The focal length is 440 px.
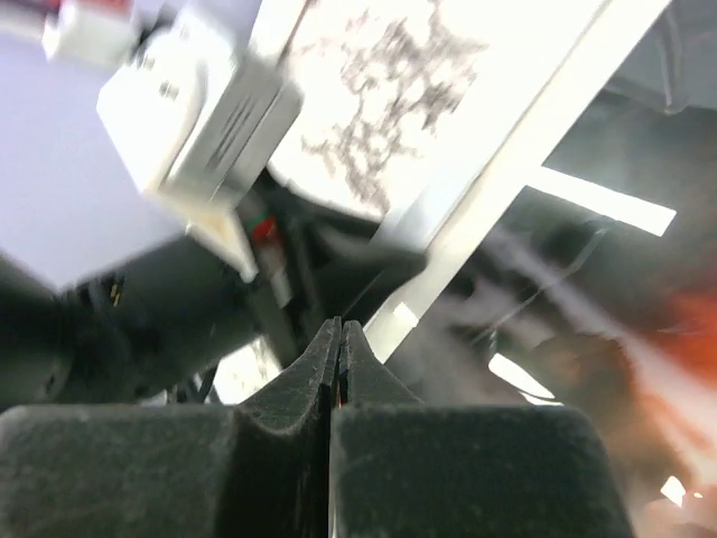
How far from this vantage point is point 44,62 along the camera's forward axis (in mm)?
494

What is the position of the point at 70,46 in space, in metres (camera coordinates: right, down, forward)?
(-0.082, -0.064, 0.122)

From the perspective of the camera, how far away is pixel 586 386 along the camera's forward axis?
0.723 feet

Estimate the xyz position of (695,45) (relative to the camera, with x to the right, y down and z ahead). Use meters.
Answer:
(0.155, -0.106, 0.203)

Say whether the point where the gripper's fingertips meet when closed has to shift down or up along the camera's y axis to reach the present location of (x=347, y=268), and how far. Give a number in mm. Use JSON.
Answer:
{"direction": "up", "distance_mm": 21}

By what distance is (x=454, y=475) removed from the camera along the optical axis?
0.031 m

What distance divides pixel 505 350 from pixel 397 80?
0.229m

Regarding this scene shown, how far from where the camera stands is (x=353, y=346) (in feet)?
0.379

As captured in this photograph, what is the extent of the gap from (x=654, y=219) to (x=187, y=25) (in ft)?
0.691

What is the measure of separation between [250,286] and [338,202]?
23.5 cm

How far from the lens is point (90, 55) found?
0.411ft

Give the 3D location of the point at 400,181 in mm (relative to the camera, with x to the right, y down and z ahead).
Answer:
(29, -70, 336)

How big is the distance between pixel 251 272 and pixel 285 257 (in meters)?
0.017

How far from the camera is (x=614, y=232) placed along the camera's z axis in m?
0.219

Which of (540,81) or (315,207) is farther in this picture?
(540,81)

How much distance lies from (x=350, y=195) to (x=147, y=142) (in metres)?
0.272

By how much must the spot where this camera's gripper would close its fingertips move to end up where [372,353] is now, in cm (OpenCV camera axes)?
(0.8, 0.1, -3.9)

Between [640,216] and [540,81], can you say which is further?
[540,81]

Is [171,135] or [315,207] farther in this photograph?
[315,207]

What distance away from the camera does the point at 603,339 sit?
0.217m

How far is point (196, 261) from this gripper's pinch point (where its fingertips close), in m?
0.068

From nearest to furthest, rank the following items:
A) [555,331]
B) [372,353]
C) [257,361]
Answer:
[372,353]
[555,331]
[257,361]

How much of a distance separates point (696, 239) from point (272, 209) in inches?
7.29

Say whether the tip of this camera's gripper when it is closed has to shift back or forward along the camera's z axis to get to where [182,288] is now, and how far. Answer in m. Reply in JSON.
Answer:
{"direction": "forward", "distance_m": 0.020}

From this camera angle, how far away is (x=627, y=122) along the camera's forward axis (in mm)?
221

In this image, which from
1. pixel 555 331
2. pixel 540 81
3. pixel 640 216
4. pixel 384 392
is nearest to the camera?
pixel 384 392

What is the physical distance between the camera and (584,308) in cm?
22.6
